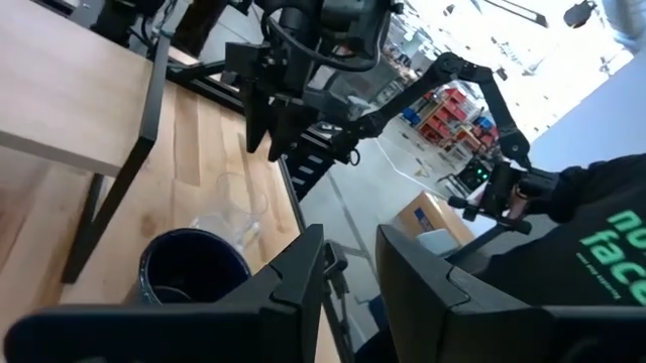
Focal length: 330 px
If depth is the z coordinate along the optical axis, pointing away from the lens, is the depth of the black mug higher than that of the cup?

no

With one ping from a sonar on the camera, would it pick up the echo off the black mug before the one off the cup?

yes

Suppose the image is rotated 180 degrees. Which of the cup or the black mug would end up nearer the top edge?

the black mug

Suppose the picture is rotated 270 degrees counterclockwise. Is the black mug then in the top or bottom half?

top

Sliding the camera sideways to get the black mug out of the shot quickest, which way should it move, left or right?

right

